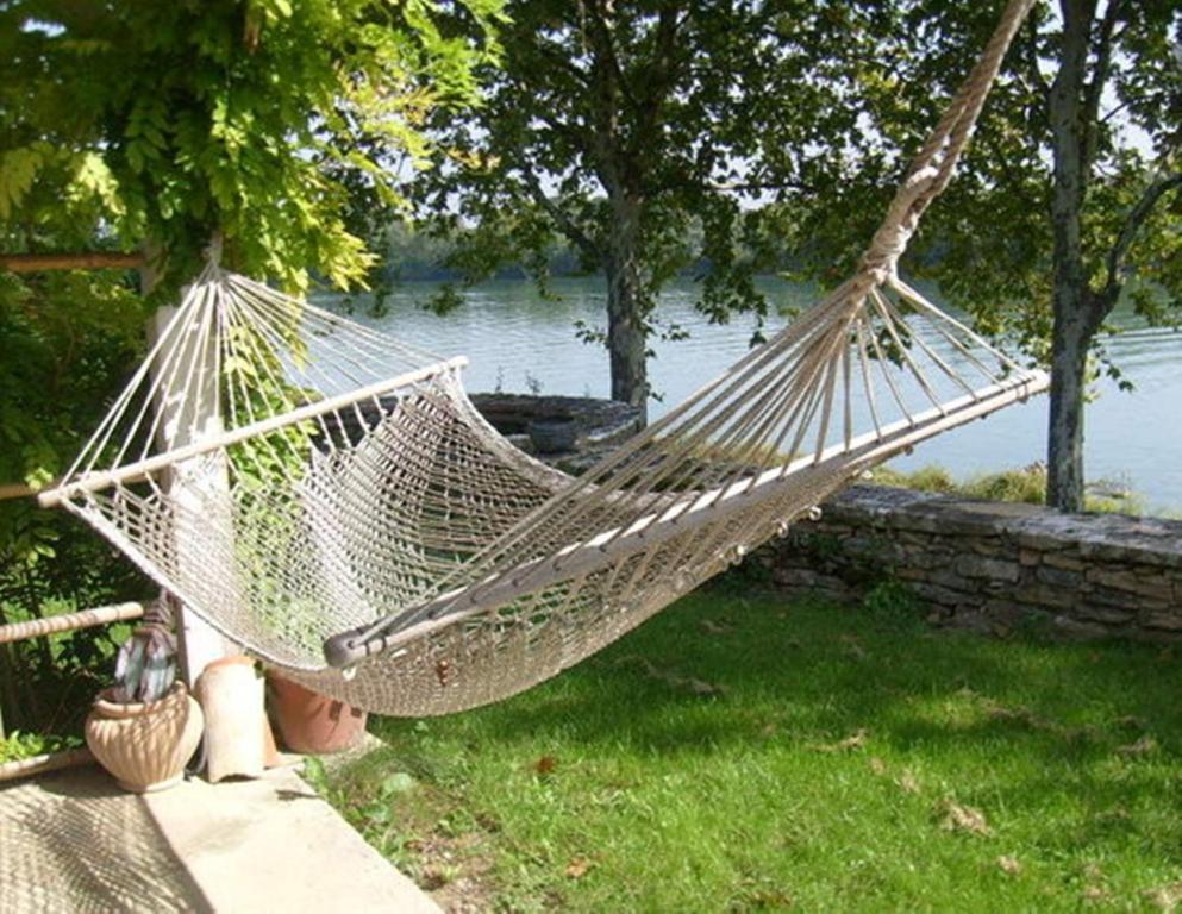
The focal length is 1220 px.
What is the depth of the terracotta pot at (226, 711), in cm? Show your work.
Edges: (225, 656), (238, 779)
True size ≈ 26.7 cm
Size in the image = √((238 - 225)² + (779 - 656)²) = 124 px
Depth = focal length · true size / size in the image = 1220 · 26.7 / 124 = 262.7 cm
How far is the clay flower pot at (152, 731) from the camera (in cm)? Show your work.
Edges: (84, 737), (202, 737)
True size ≈ 24.4 cm
Size in the image = 202 - 84 = 118 px
Depth = focal length · true size / size in the image = 1220 · 24.4 / 118 = 252.3 cm
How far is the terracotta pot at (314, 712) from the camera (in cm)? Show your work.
Edges: (265, 681), (365, 729)
True size ≈ 25.5 cm
Size in the image = √((365 - 265)² + (729 - 681)²) = 111 px
Depth = focal length · true size / size in the image = 1220 · 25.5 / 111 = 280.3 cm
